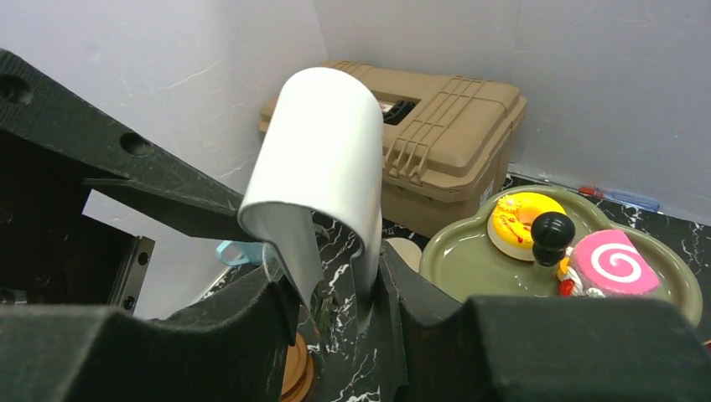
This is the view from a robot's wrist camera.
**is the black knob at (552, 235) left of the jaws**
No.

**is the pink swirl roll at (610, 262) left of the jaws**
No.

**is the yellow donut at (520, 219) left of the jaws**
No.

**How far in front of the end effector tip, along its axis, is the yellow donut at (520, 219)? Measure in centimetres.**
10.9 centimetres.

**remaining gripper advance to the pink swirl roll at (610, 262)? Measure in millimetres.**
55 millimetres.

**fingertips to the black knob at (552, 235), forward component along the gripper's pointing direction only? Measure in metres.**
0.062 metres.

